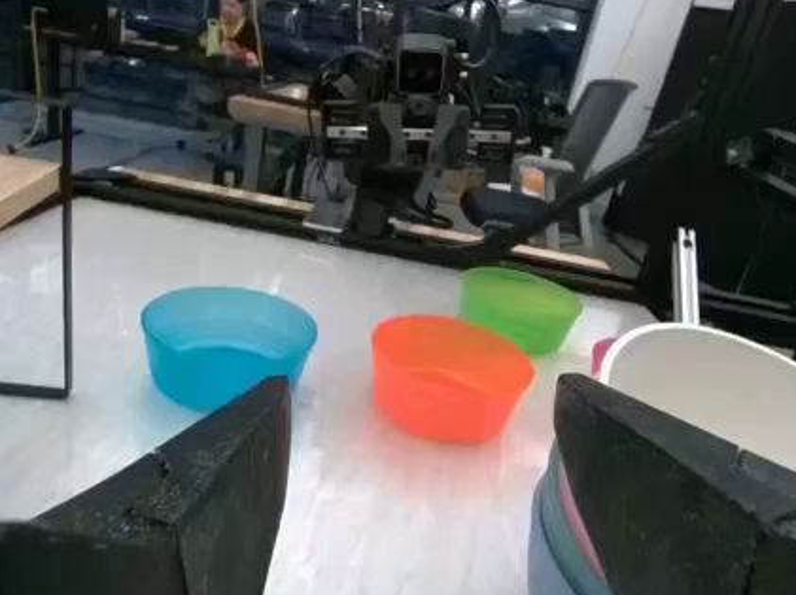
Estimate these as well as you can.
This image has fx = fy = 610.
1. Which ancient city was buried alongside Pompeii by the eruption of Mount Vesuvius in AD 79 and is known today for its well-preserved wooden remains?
Herculaneum
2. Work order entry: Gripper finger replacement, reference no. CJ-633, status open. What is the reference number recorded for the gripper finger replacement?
CJ-633
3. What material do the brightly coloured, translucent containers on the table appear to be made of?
They appear to be made of translucent plastic.
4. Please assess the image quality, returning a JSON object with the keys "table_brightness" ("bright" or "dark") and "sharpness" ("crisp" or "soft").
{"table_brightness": "bright", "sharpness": "soft"}
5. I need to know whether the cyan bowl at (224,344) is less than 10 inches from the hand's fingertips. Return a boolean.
false
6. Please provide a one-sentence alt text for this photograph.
A robot gripper's dark fingers frame a pale tabletop holding several colourful containers, with a cluttered workshop in the background.
